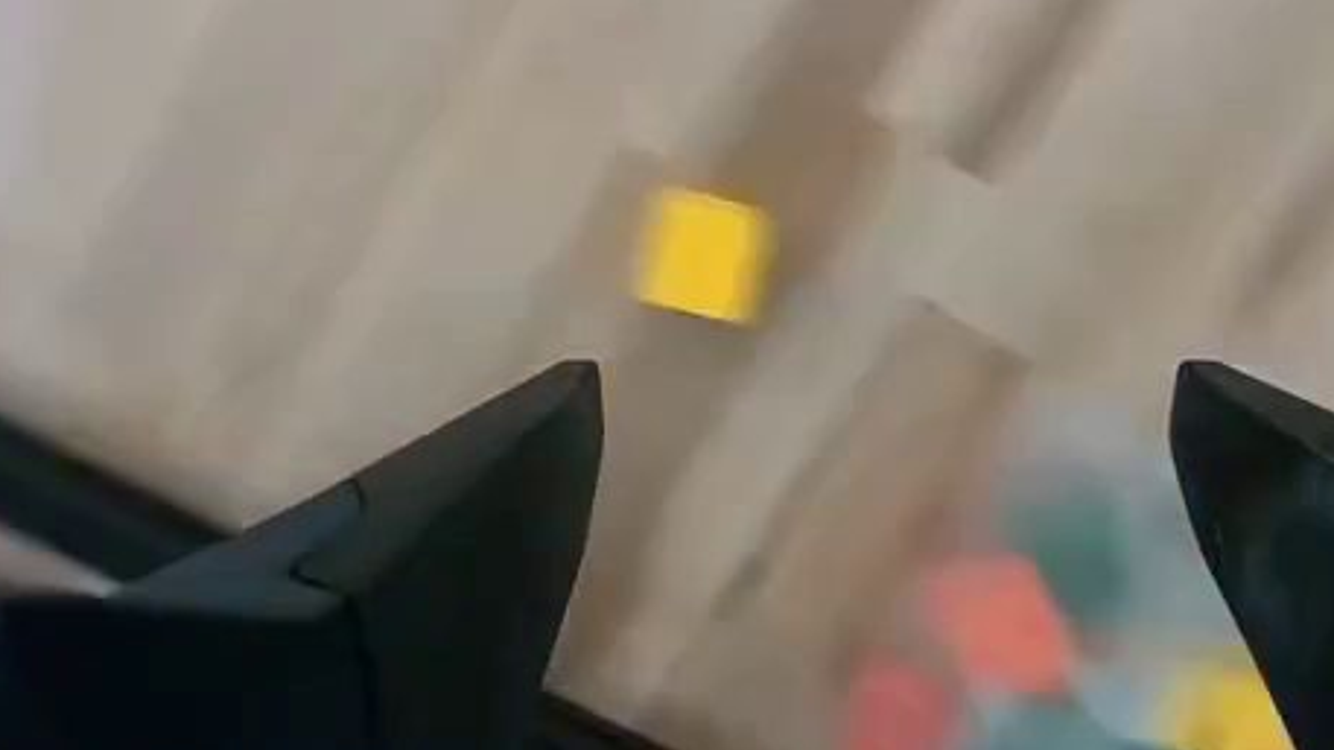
Question: For grasp planning: is the width of the small orange block seen at (999, 628) more than 90mm?
A: No
B: Yes
Answer: A

Question: left or right: which way does the small orange block seen at (999, 628) go to reach the small yellow block seen at (707, 234)?
A: left
B: right
Answer: A

Question: To get to the small yellow block seen at (707, 234), does the small orange block seen at (999, 628) need to travel up or down in the frame?
A: down
B: up
Answer: B

